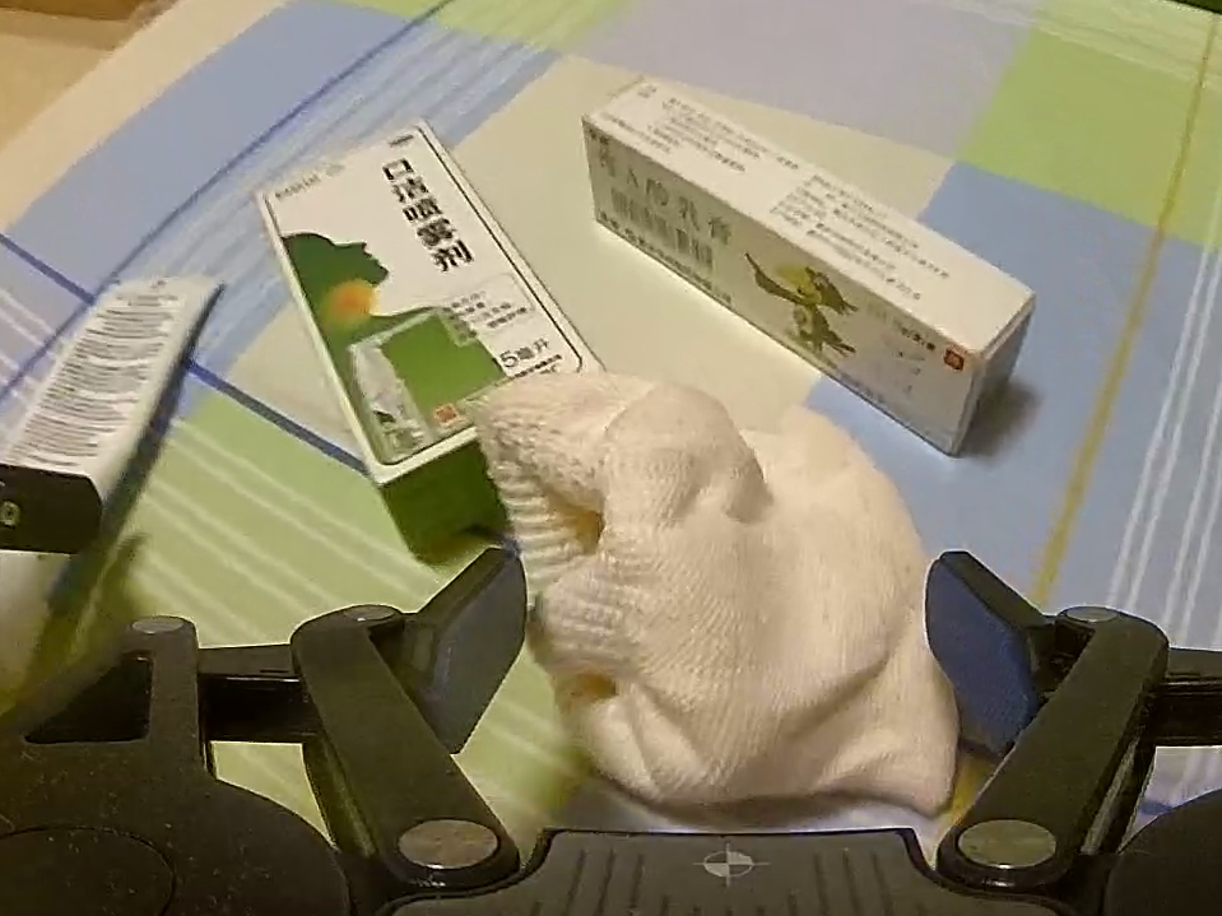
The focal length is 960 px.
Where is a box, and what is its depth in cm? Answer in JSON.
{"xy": [853, 284], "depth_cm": 21.1}
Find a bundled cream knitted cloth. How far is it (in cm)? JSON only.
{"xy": [725, 589], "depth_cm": 14.9}
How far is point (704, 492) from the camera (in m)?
0.154
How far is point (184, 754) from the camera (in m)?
0.061
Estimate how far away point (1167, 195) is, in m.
0.284
